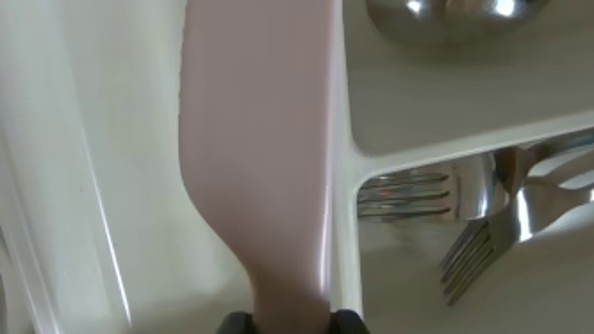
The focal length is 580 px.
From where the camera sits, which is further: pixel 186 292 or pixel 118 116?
pixel 186 292

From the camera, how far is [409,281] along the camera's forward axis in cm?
22.2

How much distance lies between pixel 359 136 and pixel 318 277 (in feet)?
0.25

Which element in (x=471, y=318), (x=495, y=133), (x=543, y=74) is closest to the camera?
(x=495, y=133)

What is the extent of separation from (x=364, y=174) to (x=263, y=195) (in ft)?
0.25

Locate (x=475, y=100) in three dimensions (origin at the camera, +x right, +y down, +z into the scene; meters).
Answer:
(0.055, -0.020, 0.176)

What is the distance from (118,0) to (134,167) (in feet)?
0.17

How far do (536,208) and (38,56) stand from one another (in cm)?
18.6

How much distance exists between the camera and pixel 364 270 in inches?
8.50

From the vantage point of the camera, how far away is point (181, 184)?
0.628ft

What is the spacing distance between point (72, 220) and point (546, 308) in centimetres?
18.1

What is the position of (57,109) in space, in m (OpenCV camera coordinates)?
(-0.072, -0.017, 0.174)

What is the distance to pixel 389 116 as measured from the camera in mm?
169

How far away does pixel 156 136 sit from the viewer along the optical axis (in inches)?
7.22

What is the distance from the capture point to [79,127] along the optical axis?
17.8cm

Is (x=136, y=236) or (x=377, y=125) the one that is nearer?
(x=377, y=125)

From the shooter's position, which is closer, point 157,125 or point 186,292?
point 157,125

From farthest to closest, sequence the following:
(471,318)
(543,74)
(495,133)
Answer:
(471,318) > (543,74) > (495,133)

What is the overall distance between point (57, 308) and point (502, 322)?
0.535ft

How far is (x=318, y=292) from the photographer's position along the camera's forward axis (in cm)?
9.2

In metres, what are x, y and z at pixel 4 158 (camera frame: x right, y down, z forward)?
(-0.089, -0.003, 0.176)

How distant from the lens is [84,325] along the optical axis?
20.1 cm

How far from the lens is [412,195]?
0.687ft
